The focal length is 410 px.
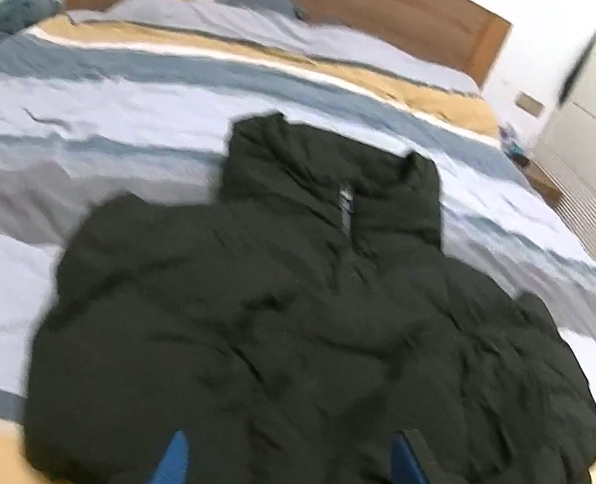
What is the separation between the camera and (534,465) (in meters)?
0.217

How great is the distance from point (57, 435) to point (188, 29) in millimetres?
1360

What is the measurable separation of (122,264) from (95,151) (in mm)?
360

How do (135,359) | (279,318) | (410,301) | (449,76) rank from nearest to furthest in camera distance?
1. (135,359)
2. (279,318)
3. (410,301)
4. (449,76)

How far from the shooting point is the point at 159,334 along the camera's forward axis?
0.235 m

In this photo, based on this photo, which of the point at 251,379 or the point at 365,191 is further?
the point at 365,191

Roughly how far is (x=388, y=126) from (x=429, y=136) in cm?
15.1

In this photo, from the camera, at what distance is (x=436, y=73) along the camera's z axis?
1.407 meters

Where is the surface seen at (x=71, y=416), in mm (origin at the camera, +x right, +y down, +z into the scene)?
(-126, 90, 183)

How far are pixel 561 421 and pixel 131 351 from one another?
339 mm

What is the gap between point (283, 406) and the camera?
0.736 ft

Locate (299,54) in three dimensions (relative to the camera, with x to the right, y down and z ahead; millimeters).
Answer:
(10, -641, 1273)

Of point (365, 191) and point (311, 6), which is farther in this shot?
point (311, 6)

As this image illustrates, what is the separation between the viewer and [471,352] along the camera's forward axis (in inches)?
11.42

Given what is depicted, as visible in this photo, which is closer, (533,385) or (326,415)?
(326,415)

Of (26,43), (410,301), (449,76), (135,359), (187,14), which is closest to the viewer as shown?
(135,359)

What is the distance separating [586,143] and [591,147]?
1.38 inches

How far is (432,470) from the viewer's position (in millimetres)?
79

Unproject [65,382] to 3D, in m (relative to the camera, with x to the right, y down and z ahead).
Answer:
(-0.136, 0.075, 0.196)

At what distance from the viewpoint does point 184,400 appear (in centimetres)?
20.9

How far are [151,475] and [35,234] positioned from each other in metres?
0.394

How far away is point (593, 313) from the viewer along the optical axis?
62.3 cm

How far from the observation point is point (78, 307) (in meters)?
0.236
